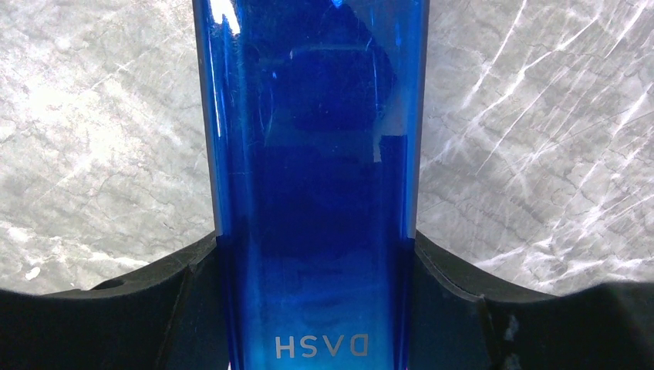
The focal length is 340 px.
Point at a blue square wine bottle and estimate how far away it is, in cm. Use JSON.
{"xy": [311, 63], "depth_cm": 8.5}
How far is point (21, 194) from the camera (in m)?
0.146
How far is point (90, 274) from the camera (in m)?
0.158
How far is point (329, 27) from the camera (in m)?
0.083
